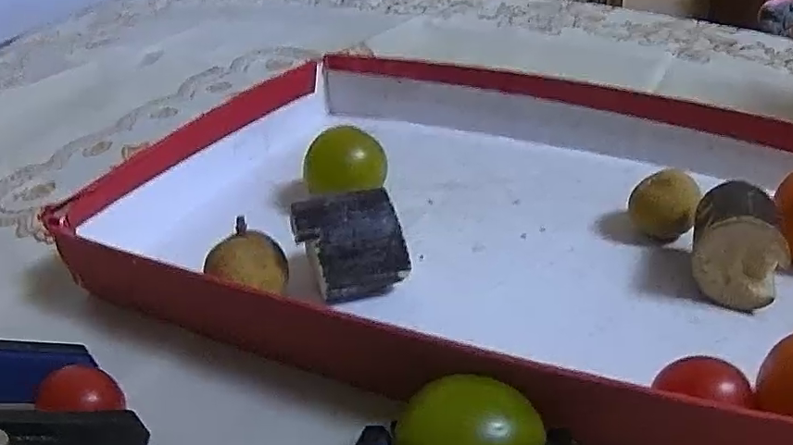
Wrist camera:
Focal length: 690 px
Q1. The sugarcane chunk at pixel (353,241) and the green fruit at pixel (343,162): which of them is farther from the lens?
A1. the green fruit

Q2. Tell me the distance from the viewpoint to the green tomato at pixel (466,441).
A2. 13.2cm

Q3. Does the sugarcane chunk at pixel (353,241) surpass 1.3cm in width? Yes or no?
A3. yes

